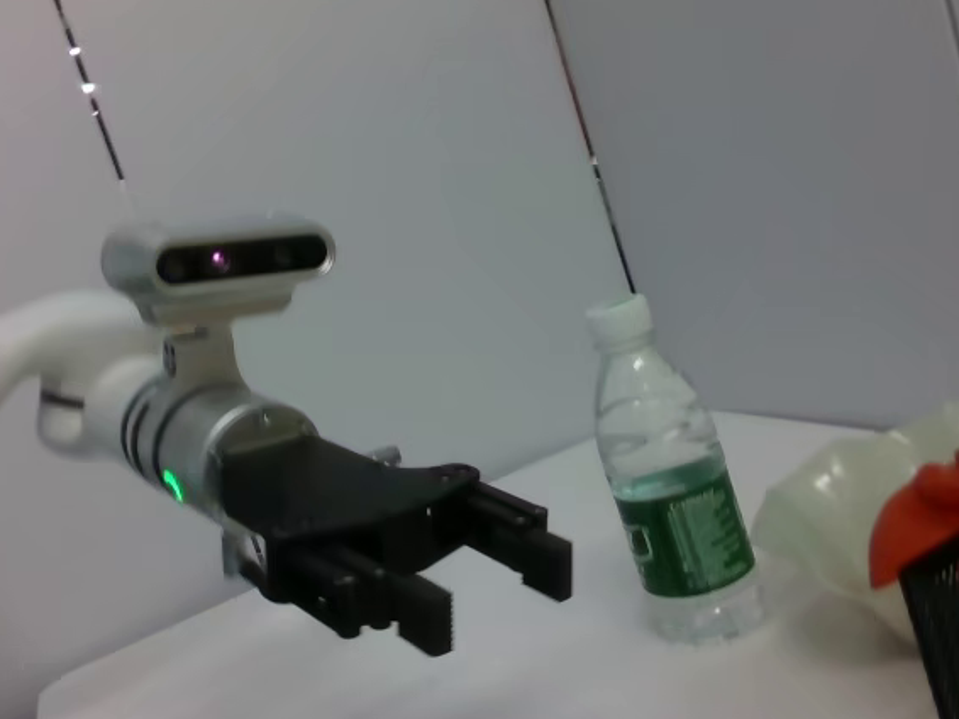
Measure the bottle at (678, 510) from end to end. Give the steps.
Actual size ≈ 17.9 cm
Edges: (616, 304), (717, 640)
Apparent size = √((717 − 616)² + (640 − 304)²) = 351 px
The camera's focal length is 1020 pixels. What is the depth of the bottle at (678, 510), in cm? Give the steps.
Depth = focal length × actual size / apparent size = 1020 × 17.9 / 351 = 52.0 cm
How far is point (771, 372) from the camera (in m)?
0.841
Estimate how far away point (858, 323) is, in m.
0.733
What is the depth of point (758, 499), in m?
0.695
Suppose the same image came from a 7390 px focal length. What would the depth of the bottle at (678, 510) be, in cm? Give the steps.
Depth = focal length × actual size / apparent size = 7390 × 17.9 / 351 = 376.9 cm
